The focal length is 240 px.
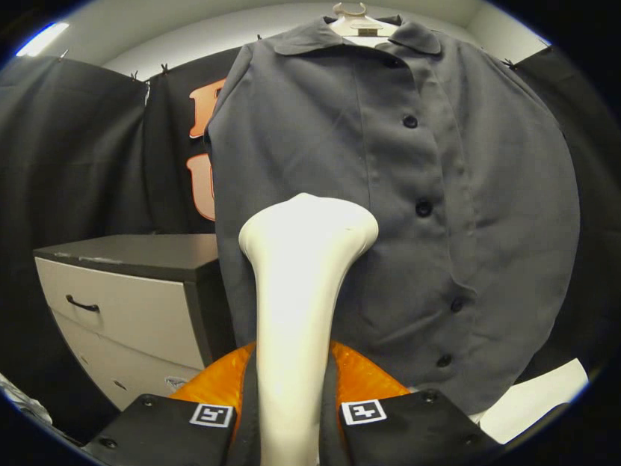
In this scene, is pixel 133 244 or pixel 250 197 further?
pixel 133 244

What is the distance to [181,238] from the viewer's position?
43.1cm

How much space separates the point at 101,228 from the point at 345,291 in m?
1.005

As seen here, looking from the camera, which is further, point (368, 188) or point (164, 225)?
point (164, 225)

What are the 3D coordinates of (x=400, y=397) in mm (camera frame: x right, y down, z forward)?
(34, 67, 65)

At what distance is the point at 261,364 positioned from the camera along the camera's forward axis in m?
0.098

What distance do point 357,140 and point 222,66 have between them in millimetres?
1121

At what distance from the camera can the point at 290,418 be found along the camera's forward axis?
0.075 metres

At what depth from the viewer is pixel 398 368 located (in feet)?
0.682

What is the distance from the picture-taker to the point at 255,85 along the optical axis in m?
0.240

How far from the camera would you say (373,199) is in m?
0.218

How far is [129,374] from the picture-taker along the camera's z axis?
11.07 inches

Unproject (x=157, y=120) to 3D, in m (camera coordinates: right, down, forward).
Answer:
(-0.743, -0.660, 0.921)

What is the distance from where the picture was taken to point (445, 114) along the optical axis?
198mm

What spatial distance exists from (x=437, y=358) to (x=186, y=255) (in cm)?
32.8

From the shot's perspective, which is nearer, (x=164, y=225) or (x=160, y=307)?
(x=160, y=307)

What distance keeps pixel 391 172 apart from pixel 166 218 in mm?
1083
